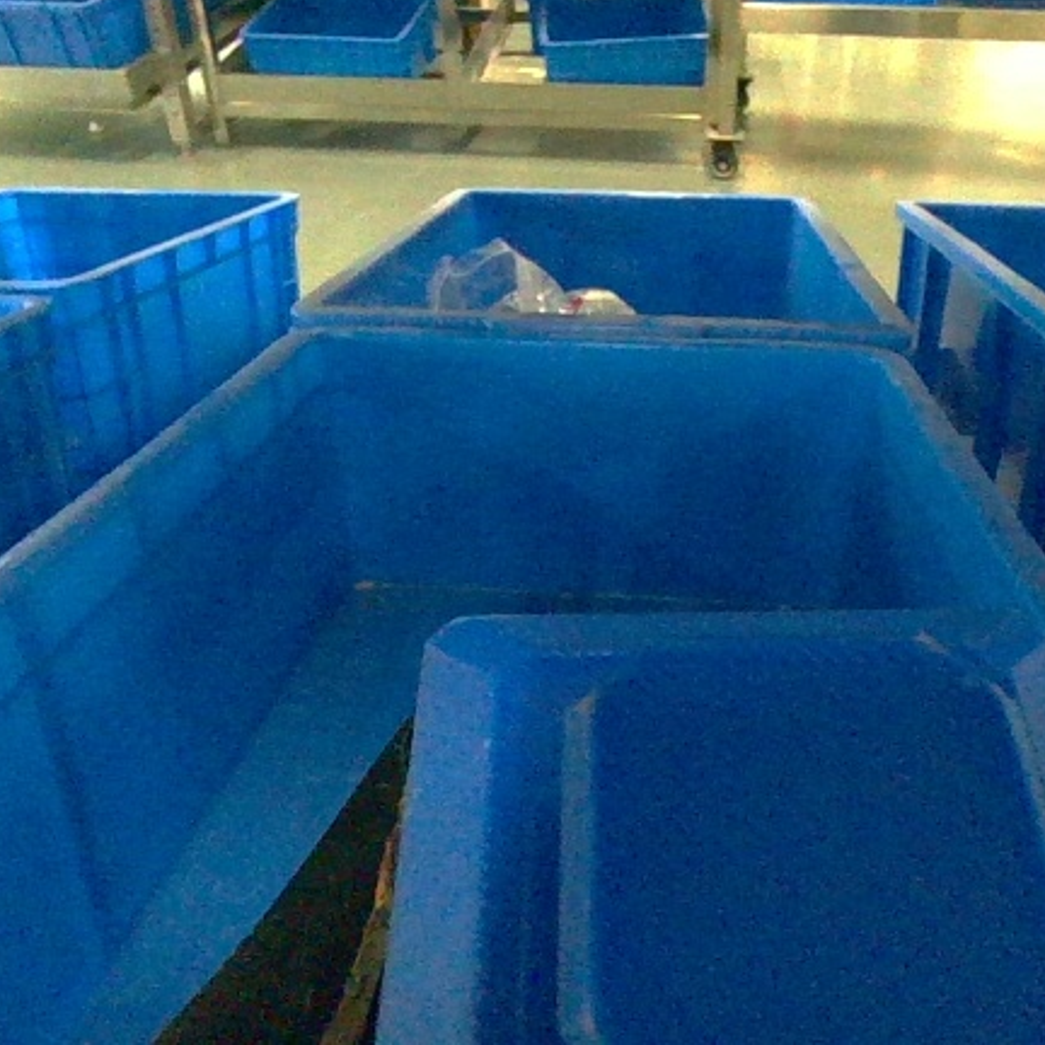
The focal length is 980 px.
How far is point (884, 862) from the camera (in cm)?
6.3
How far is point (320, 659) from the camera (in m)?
0.506
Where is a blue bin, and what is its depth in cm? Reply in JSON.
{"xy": [758, 247], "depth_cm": 92.1}
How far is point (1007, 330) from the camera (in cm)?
64.6
